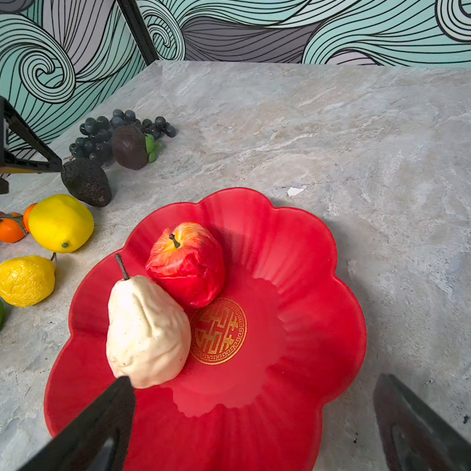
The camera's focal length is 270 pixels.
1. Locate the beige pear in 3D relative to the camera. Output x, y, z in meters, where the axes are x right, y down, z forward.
(-0.080, 0.067, 0.199)
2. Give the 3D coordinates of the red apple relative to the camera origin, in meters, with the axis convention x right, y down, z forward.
(-0.056, 0.025, 0.229)
